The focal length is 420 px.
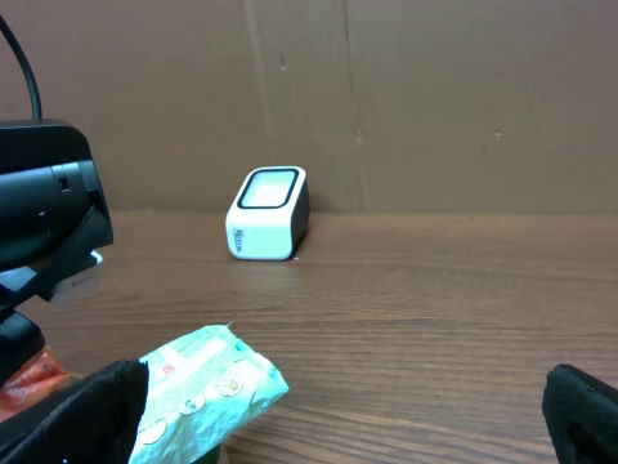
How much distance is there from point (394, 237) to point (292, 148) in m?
0.214

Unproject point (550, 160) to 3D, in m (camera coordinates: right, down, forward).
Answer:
(0.318, -0.094, 0.521)

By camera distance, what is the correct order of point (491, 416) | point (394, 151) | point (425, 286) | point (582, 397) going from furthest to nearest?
point (394, 151) > point (425, 286) > point (491, 416) > point (582, 397)

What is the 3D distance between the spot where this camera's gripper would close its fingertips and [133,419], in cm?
4.7

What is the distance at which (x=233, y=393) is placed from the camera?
213 mm

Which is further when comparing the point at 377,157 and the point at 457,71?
the point at 377,157

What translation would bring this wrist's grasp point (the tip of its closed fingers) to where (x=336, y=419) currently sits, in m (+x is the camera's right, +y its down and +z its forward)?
(0.013, 0.104, 0.213)

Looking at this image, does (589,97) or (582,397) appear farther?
(589,97)

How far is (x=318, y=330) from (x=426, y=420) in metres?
0.140

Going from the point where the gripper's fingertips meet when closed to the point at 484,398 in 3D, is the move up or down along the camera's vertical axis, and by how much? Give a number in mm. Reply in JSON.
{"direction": "down", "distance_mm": 90}

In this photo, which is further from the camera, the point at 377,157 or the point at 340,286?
the point at 377,157

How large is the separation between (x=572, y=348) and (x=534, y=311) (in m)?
0.054

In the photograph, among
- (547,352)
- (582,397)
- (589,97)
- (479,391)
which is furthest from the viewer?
(589,97)

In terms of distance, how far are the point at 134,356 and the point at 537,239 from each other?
0.470 meters

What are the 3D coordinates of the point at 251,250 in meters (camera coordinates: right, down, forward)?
(-0.071, 0.024, 0.543)

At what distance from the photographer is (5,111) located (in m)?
0.826

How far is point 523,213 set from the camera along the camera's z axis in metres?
0.562

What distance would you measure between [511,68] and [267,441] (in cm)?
48.8

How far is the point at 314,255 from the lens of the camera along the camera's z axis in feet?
1.767

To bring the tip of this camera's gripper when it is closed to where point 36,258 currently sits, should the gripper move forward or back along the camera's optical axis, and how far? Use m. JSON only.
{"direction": "forward", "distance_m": 0.119}

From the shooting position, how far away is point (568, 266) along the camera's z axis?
1.416 ft

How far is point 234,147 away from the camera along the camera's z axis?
68.2cm

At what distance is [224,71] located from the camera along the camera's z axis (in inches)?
24.82

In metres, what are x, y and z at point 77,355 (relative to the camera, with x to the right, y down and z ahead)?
(-0.224, 0.120, 0.427)

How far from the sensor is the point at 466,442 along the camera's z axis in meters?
0.272

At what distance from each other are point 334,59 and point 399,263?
291 mm

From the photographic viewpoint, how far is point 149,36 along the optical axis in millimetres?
648
